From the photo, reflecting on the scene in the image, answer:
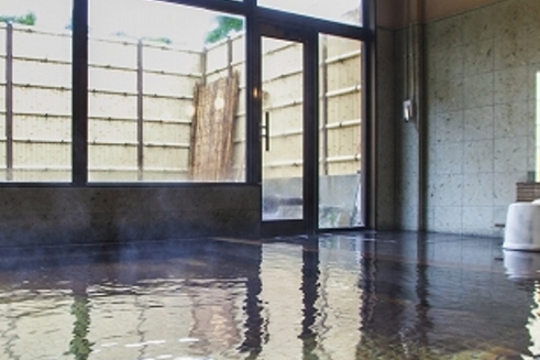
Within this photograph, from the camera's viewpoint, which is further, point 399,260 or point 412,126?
point 412,126

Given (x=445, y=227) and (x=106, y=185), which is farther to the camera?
(x=445, y=227)

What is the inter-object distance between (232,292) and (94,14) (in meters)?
3.25

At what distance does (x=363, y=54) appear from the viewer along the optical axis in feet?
21.5

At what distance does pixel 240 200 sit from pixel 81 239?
1.59m

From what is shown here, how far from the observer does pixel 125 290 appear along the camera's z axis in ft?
7.41

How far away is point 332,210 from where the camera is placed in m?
6.42

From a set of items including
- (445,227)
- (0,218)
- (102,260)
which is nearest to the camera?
(102,260)

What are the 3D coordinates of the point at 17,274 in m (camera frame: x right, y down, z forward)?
(-1.22, 0.46, 2.60)

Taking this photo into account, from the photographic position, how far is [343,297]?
87.0 inches

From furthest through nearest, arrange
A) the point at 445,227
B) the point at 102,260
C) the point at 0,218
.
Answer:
the point at 445,227 > the point at 0,218 > the point at 102,260

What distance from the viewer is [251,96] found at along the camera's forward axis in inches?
215

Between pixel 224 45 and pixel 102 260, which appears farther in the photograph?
pixel 224 45

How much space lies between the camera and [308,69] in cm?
601

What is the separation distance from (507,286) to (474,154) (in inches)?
145

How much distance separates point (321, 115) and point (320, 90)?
10.0 inches

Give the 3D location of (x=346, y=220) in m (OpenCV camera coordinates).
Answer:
(0.81, 0.45, 6.47)

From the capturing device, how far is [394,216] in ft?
21.7

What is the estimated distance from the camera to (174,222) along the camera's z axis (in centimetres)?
494

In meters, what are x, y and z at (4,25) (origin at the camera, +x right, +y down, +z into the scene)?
(-2.09, -1.22, 4.29)

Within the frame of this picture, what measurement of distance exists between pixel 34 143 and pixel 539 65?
14.6ft

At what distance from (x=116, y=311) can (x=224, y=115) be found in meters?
4.00

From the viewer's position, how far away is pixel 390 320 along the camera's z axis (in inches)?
71.5
